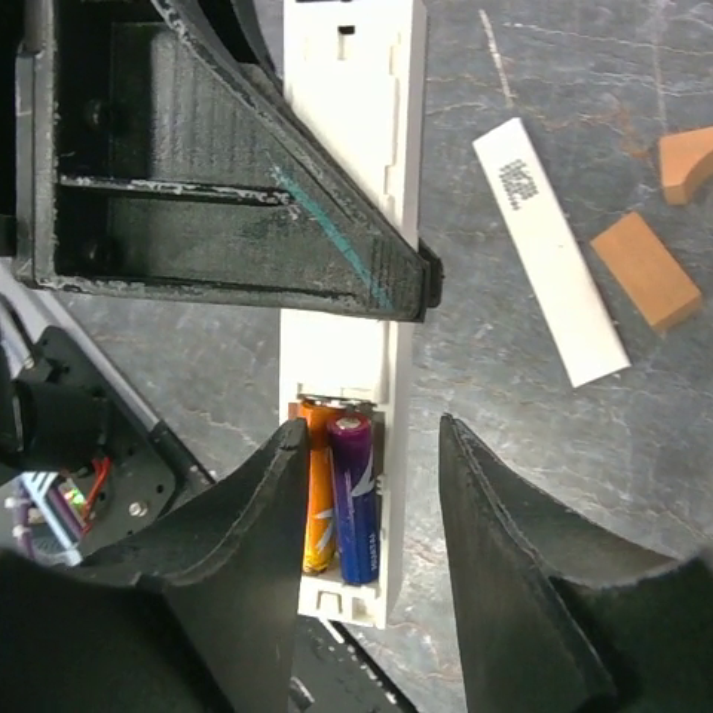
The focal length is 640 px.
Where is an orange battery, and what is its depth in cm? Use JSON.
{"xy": [324, 516], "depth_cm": 15.8}
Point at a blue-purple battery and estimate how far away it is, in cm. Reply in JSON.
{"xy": [349, 438], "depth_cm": 15.1}
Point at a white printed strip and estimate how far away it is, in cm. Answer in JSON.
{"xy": [585, 337], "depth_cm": 31.7}
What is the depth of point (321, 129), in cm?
14.3
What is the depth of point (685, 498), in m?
0.29
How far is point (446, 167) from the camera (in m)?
0.37
